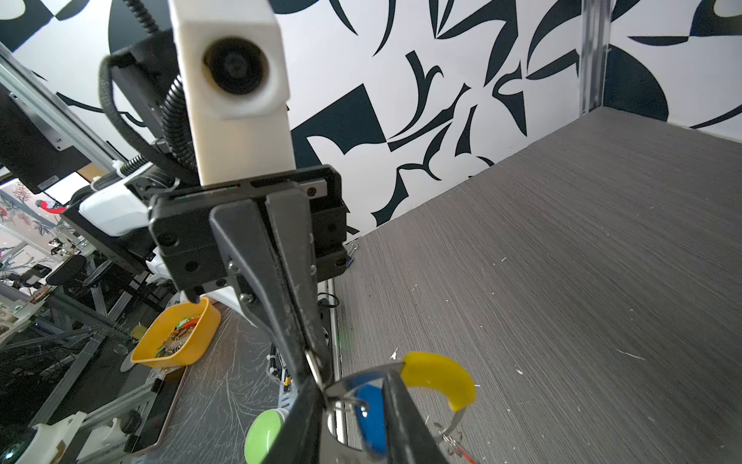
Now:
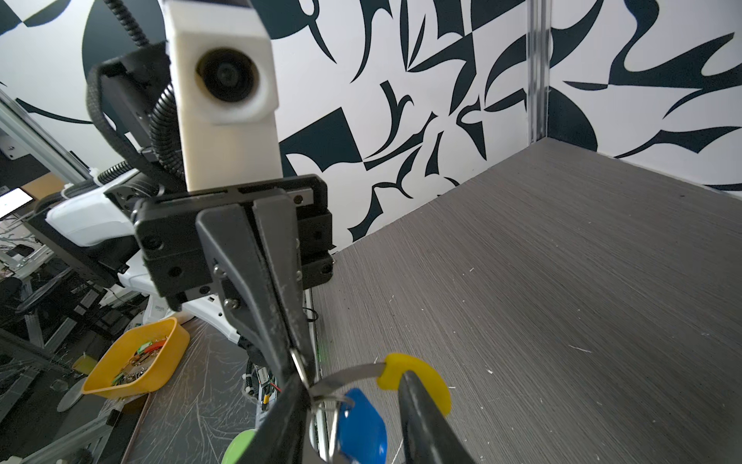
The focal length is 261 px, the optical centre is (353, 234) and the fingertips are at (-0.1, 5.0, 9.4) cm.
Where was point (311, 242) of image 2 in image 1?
[325, 235]
